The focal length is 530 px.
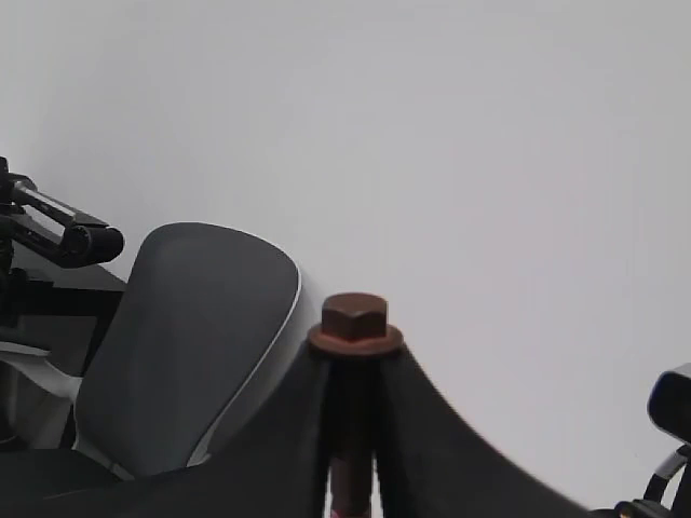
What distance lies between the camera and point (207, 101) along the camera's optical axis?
1236 millimetres

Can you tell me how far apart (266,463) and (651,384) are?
732 millimetres

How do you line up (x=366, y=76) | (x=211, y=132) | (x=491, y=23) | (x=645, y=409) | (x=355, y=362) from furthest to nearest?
(x=211, y=132)
(x=366, y=76)
(x=491, y=23)
(x=645, y=409)
(x=355, y=362)

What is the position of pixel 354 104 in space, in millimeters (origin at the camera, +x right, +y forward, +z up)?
(15, 985, 244)

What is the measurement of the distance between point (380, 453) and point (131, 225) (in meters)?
1.391

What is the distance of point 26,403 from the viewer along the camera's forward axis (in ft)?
5.609

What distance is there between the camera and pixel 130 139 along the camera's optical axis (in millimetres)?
1406

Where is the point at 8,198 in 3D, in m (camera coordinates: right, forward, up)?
(-0.711, 1.132, 0.080)

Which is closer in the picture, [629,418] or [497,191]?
[629,418]

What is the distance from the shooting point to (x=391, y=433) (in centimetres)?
8.8

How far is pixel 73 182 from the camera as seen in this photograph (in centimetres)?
155.0

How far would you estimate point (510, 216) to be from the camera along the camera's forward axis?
79.6cm

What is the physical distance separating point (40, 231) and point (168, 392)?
0.427 m

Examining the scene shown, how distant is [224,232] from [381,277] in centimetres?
40.3

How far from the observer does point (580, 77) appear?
76.1cm

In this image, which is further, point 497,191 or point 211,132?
point 211,132

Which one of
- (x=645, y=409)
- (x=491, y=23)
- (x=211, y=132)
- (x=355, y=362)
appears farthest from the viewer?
(x=211, y=132)

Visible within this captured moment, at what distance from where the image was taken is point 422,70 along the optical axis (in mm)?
908

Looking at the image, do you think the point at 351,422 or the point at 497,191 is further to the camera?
the point at 497,191

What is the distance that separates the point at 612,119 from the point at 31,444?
1812mm

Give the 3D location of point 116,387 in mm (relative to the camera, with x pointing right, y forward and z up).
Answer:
(-464, 1084, -307)

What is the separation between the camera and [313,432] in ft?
0.264

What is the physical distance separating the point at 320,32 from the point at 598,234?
2.129 feet
